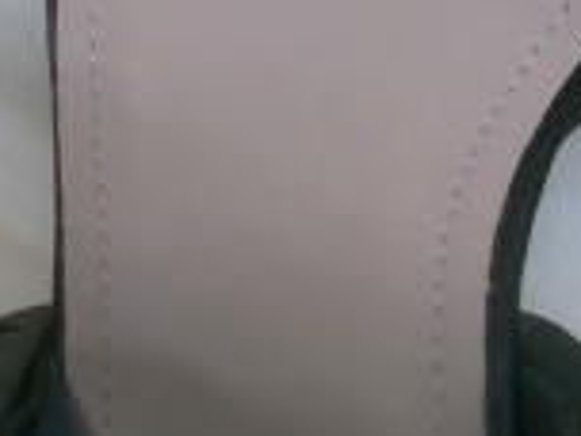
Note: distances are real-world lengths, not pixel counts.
- How far is the spot at pixel 40,43 from the spot at pixel 101,239?
- I'd say 10.2 cm.
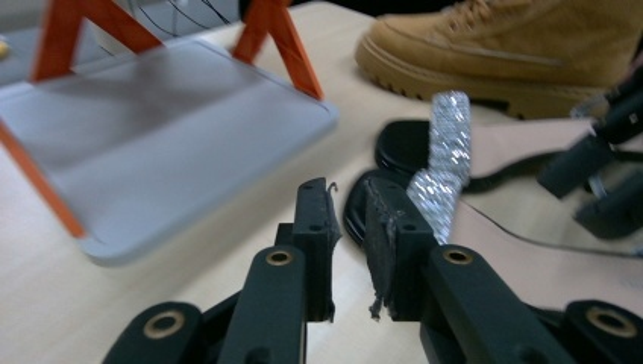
- How far is the spot at pixel 607,202 from the spot at pixel 279,282?
- I'd say 17.6 cm.
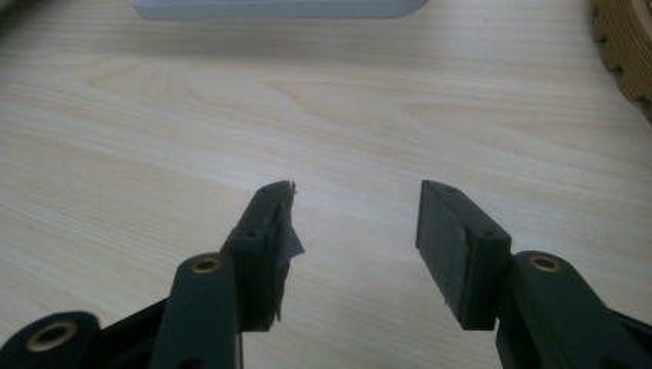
- How far is the spot at pixel 265,203 from the spot at pixel 28,136?
- I'd say 25.5 cm.
